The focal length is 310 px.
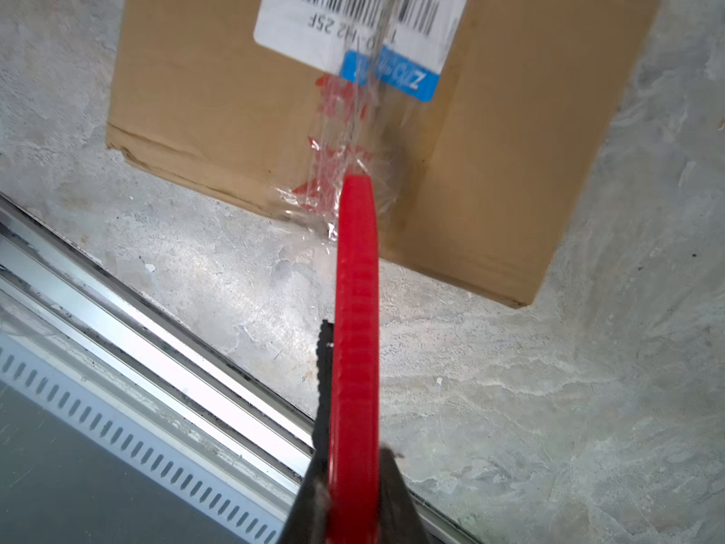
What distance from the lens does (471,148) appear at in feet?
0.540

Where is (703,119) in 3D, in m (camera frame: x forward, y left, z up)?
(0.273, -0.274, 0.114)

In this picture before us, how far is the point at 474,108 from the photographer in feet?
0.530

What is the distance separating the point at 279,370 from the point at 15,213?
254mm

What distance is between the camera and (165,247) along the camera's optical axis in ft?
0.840

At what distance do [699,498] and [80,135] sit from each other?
2.167ft

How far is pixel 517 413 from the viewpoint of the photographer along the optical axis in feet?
0.965

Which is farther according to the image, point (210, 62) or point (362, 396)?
point (210, 62)

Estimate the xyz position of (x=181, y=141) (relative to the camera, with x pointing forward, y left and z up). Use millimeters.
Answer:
(145, 86, 58)

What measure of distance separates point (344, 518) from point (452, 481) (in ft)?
0.969

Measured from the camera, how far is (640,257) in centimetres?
28.3

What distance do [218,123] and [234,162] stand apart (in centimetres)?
1.8

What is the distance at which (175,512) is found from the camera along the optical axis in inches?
10.95

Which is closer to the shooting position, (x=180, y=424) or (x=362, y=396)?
(x=362, y=396)

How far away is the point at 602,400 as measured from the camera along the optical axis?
298 mm

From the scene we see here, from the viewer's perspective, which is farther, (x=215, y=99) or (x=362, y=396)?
(x=215, y=99)

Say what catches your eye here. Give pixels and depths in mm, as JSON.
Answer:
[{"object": "rail", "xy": [116, 306], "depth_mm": 258}]

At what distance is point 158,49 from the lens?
141 millimetres
